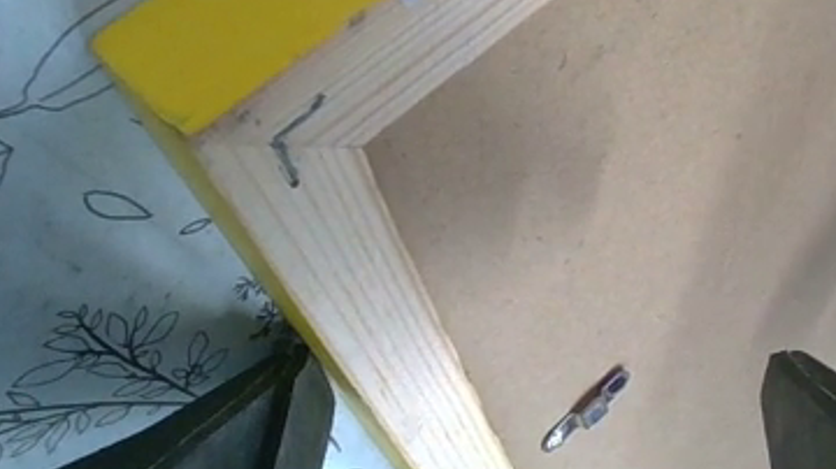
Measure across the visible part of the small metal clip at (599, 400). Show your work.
True span ~ 2.4 cm
Edge pixels: (548, 452), (628, 371)
Span in the image = sqrt((628 - 548)**2 + (452 - 371)**2) = 114 px
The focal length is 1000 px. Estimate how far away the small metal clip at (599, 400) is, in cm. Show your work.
Depth = focal length * true span / span in the image = 1000 * 2.4 / 114 = 21.1 cm
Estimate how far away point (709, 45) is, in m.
0.16
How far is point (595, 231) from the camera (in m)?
0.17
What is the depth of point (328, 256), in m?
0.11
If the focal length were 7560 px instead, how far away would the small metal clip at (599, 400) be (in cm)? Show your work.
Depth = focal length * true span / span in the image = 7560 * 2.4 / 114 = 159.2 cm
